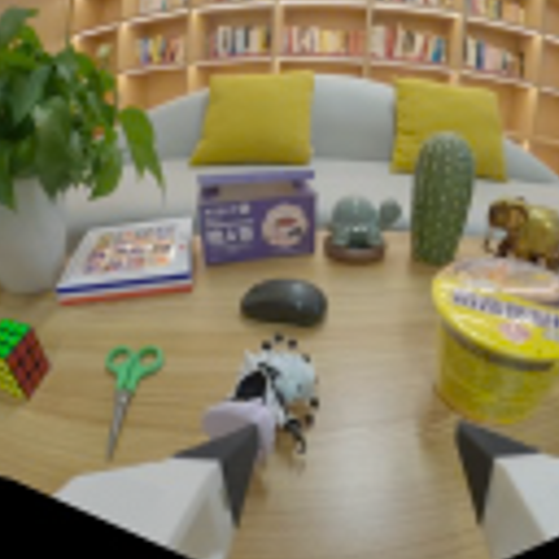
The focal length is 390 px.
<question>I need to know which is nearer the camera, the point at (76, 150) or the scissors.</question>
<answer>the scissors</answer>
<question>What is the distance between the camera and the wooden table at pixel (373, 486), in cm?</question>
<answer>23.4 centimeters</answer>
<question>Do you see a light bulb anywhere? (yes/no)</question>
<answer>no</answer>
<question>Give a pixel on a dark mouse, and its distance along the optical axis in cm.</question>
<answer>(281, 303), 39.7 centimeters</answer>
<question>Give a pixel on a small black-and-white toy, and its distance along the optical axis in cm.</question>
<answer>(272, 390), 25.9 centimeters</answer>
<question>How far are the point at (338, 334) and the point at (303, 307) from each other, in cm?</question>
<answer>4.5 centimeters</answer>
